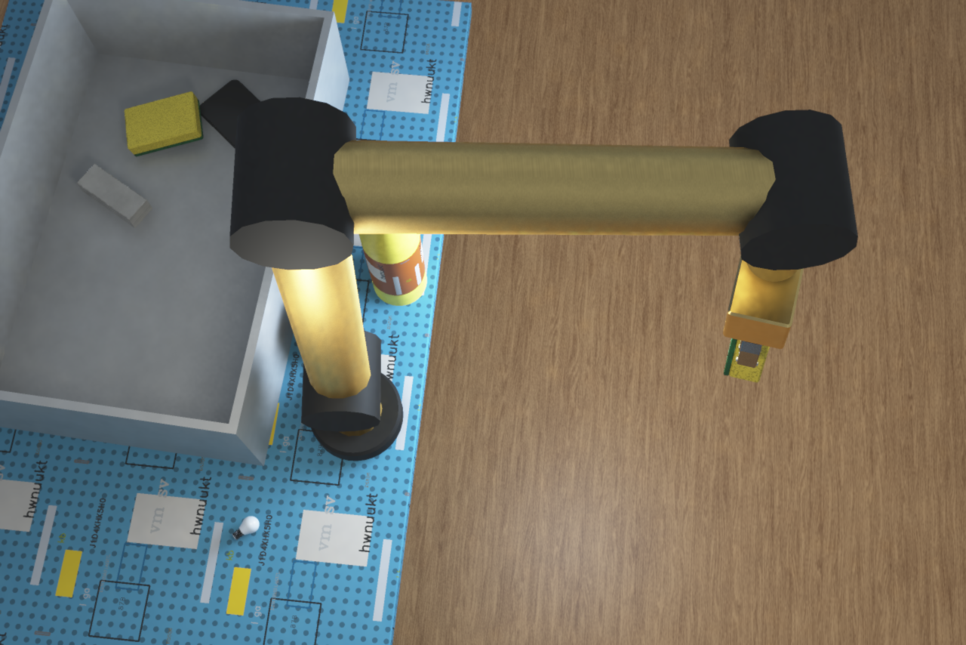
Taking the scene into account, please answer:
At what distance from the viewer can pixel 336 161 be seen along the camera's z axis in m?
0.849

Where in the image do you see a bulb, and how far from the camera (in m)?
(247,527), 1.446 m

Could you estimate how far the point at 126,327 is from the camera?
1.561 meters

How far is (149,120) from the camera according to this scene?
5.366 feet

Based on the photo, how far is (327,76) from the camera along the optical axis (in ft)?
5.092

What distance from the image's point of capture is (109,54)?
1712 mm

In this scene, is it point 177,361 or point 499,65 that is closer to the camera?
point 177,361

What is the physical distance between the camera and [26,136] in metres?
1.528

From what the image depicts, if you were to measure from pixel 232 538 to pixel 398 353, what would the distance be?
328 mm

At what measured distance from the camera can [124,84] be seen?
169.4 centimetres

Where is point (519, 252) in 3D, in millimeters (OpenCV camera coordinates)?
(84, -160, 2577)

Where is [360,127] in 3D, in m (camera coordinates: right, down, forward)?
(-0.182, -0.290, 1.667)

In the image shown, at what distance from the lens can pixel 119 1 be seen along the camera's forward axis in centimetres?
157.2

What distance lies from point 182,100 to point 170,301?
301 mm

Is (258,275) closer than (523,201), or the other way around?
(523,201)

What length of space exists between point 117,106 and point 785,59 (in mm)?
1699

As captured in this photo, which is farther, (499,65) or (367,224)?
(499,65)

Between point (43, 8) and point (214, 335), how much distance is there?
507 mm
